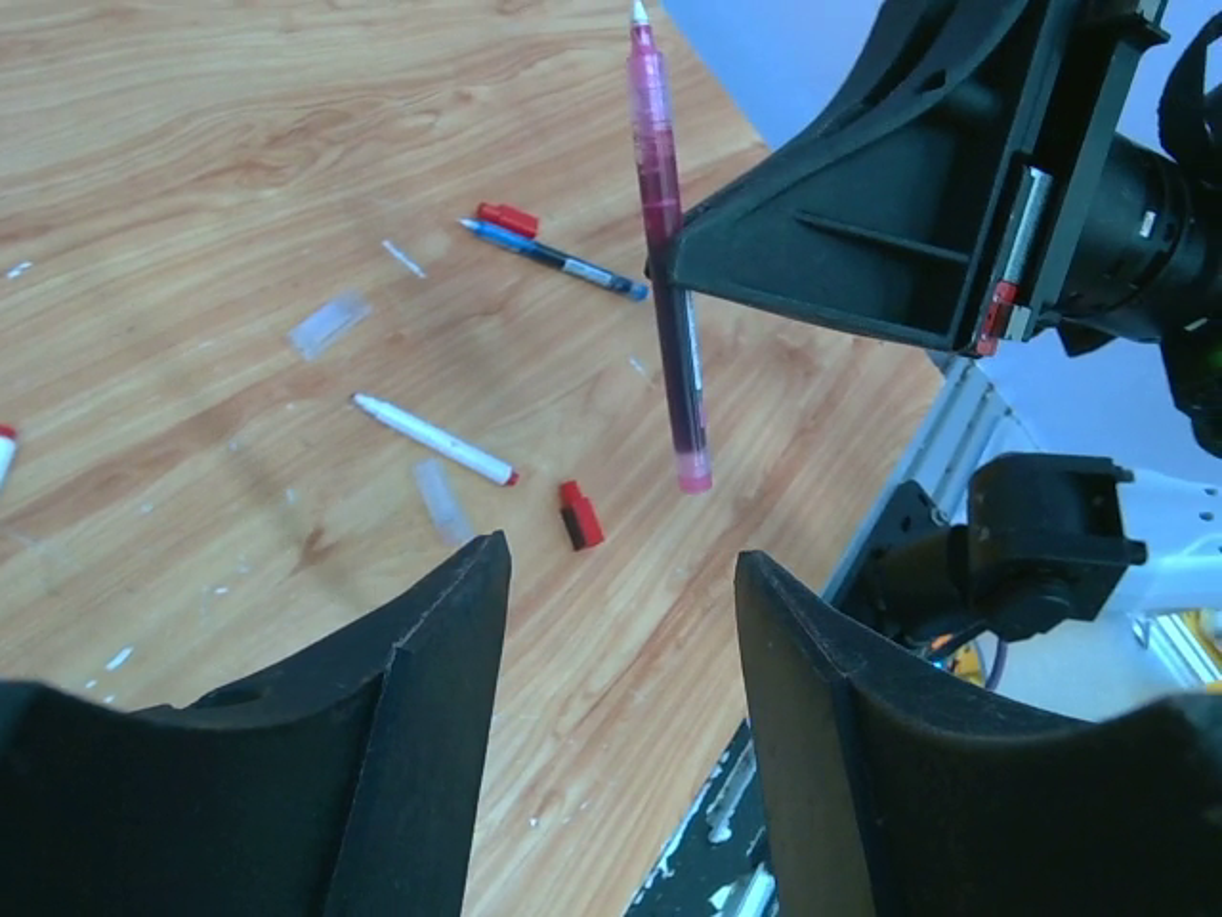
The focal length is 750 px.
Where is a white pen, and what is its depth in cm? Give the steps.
Location: (384, 411)
Opposite edges: (354, 395), (516, 481)
Apparent size = sqrt((516 - 354)^2 + (481 - 395)^2) = 183 px
Real size: about 8.2 cm
Depth = focal length * real size / apparent size = 750 * 8.2 / 183 = 33.6 cm
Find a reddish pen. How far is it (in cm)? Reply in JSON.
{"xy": [646, 65], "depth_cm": 16.5}
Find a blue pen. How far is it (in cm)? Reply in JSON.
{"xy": [516, 243], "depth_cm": 41.5}
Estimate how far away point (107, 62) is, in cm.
32.6
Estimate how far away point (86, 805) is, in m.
0.040
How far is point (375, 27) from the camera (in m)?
0.424
